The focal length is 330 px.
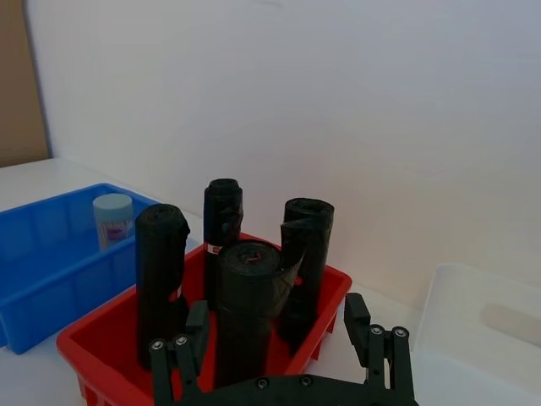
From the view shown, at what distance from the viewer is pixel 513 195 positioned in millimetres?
352

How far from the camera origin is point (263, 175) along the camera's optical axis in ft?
1.684

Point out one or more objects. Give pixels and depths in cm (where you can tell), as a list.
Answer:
- blue wall [42, 280]
- tub [112, 218]: 44.1 cm

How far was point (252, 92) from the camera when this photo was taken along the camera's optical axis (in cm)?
47.7

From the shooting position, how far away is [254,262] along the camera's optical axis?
226 millimetres

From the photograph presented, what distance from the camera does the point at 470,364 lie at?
35.6 centimetres

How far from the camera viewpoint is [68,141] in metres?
0.763

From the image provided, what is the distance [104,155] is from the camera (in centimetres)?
71.1

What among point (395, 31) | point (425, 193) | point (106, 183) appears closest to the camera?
point (395, 31)

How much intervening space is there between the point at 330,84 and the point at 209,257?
259mm

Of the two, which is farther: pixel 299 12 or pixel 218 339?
pixel 299 12

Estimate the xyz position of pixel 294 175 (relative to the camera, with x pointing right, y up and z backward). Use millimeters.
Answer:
(37, 40, -484)

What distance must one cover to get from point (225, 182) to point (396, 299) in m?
0.294

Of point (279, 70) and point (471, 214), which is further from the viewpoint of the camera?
point (279, 70)

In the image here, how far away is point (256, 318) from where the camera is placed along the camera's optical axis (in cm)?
22.8

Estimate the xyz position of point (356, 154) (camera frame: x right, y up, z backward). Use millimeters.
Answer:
(112, 63, -427)

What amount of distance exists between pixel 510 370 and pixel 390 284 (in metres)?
0.157

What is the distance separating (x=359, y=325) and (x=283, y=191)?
0.366m
